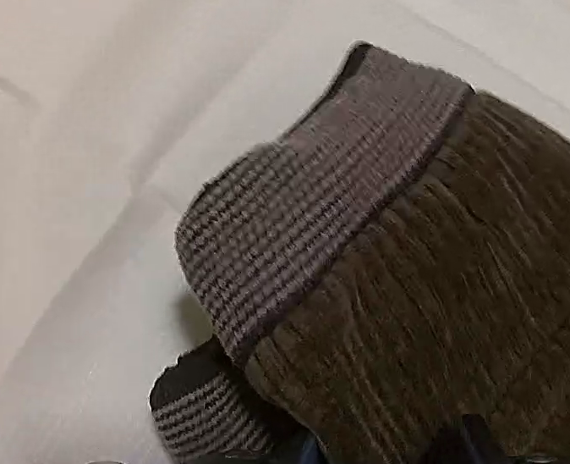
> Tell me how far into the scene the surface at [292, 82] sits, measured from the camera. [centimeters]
26.3
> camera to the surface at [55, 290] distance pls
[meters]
0.221
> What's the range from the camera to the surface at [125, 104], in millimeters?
252
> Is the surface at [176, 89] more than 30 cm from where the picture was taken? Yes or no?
No.
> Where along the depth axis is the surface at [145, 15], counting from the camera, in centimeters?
27.0
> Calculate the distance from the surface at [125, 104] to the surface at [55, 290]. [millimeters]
80
